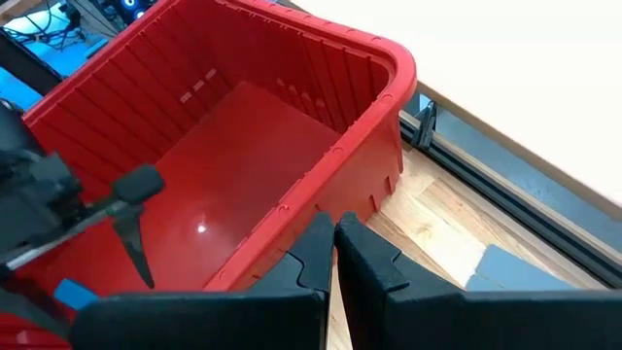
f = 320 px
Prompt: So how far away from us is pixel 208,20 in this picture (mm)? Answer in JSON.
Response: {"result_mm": 469}

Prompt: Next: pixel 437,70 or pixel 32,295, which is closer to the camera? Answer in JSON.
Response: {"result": "pixel 32,295"}

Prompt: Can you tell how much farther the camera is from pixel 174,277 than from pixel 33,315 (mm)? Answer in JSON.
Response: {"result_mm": 195}

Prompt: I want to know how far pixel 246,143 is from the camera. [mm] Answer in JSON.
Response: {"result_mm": 519}

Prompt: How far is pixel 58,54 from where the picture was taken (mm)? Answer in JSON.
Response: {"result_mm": 1996}

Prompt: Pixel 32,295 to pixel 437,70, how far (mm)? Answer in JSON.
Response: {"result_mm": 539}

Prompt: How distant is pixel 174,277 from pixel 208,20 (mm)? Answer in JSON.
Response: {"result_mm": 377}

